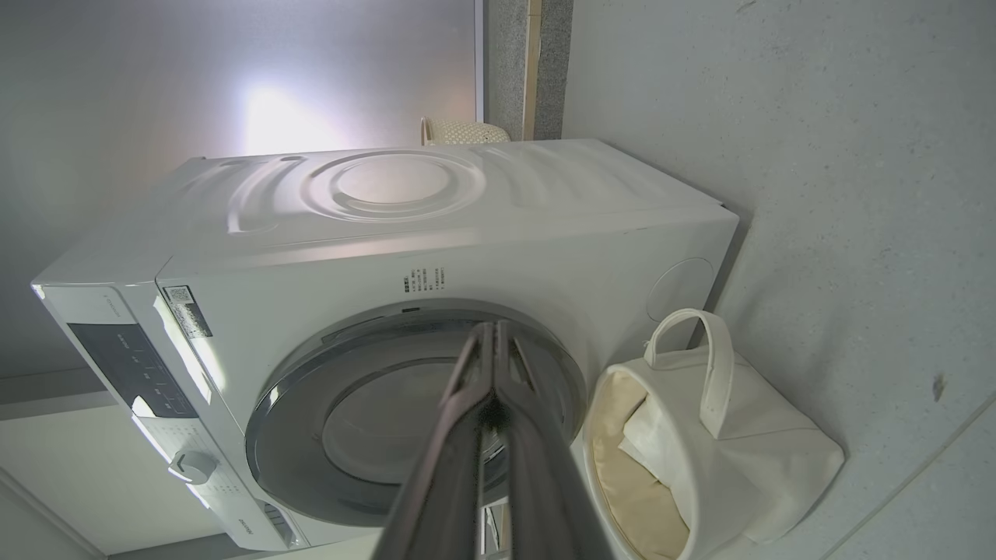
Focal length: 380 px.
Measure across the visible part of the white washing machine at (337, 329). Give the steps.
True size ≈ 81.4 cm
Edge pixels: (164, 457), (596, 141)
Size in the image = √((596 - 164)² + (457 - 141)²) = 535 px
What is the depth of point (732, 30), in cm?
47.2
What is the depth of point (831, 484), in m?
0.413
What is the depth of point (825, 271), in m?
0.406
